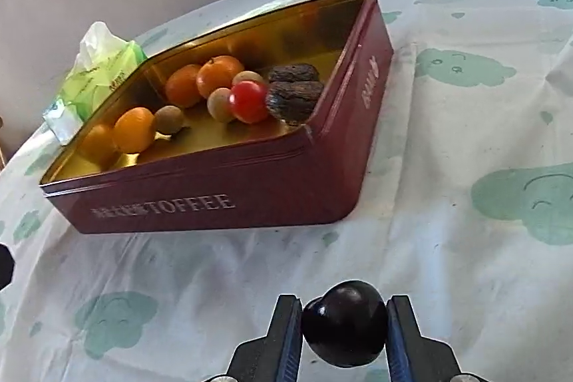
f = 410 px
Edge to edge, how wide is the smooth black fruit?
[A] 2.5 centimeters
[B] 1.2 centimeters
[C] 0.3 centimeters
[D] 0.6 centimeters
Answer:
A
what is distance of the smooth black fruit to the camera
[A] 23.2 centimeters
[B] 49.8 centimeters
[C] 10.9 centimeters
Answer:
C
